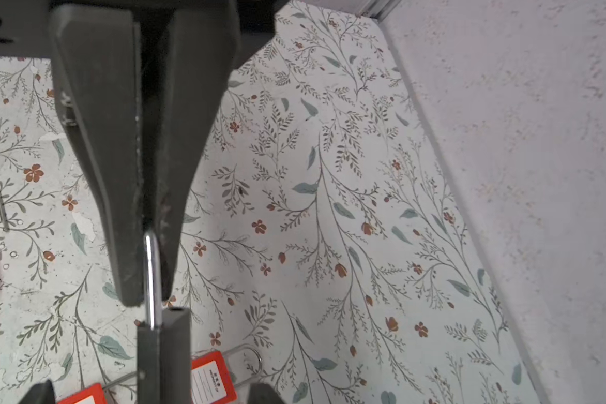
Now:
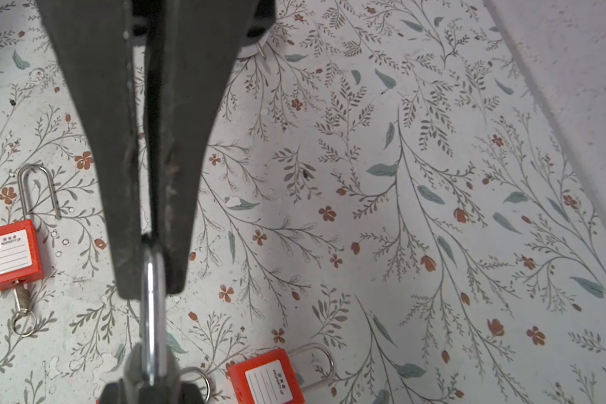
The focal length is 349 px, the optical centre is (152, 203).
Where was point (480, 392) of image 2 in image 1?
[378, 380]
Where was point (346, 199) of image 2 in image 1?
[275, 214]
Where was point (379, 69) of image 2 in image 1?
[304, 98]
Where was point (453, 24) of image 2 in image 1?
[364, 62]
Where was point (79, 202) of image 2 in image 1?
[28, 214]
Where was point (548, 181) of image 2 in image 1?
[433, 200]
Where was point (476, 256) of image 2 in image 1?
[378, 264]
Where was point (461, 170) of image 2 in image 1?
[368, 190]
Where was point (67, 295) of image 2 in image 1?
[14, 307]
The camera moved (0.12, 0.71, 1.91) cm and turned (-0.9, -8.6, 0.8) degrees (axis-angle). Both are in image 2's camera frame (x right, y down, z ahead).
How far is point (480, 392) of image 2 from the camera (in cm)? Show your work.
In image 1: (378, 380)
Lens distortion: small, but non-square pixels can throw off triangulation
Estimated depth ≈ 30.0 cm
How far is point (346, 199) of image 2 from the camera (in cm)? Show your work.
In image 1: (275, 214)
Lens distortion: small
Without the rotation = (275, 214) rotated by (0.9, 8.6, -0.8) degrees = (338, 207)
Shift in x = 338 - 346 = -8 px, too small to triangulate
Estimated depth ≈ 35.9 cm
